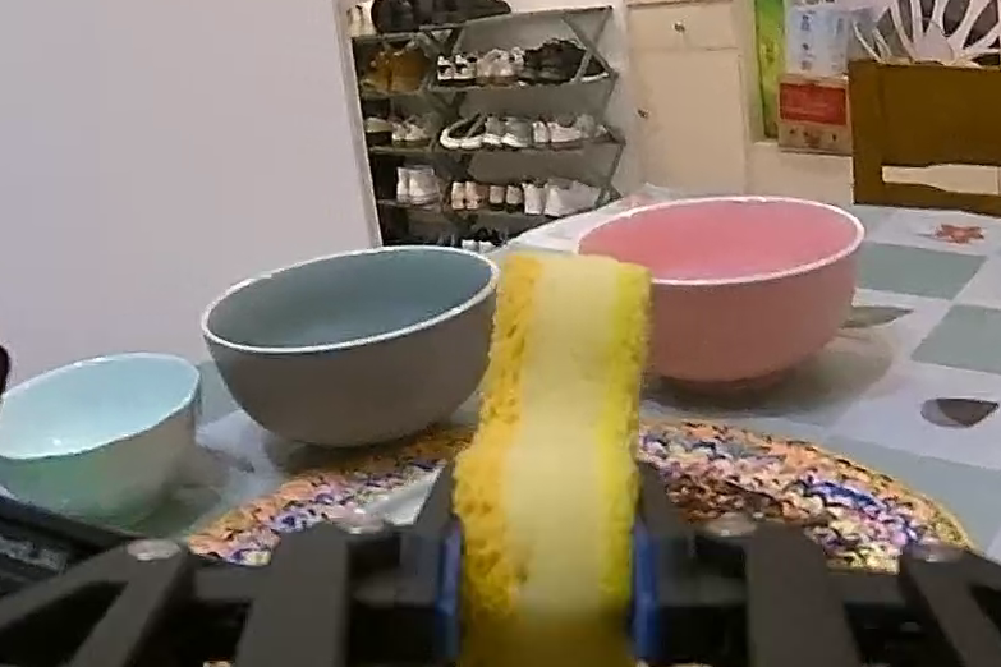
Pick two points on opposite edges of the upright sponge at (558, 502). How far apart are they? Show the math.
Real size ≈ 2.3 cm
Endpoints: (451, 500), (638, 504)
Apparent size = √((638 − 451)² + (504 − 500)²) = 187 px
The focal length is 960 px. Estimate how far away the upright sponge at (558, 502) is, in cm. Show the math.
Depth = focal length × real size ÷ apparent size = 960 × 2.3 ÷ 187 = 11.8 cm
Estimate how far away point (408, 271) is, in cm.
55.3
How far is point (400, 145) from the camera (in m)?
3.40
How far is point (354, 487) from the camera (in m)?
0.44
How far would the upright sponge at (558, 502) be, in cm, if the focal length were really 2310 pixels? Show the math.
Depth = focal length × real size ÷ apparent size = 2310 × 2.3 ÷ 187 = 28.4 cm
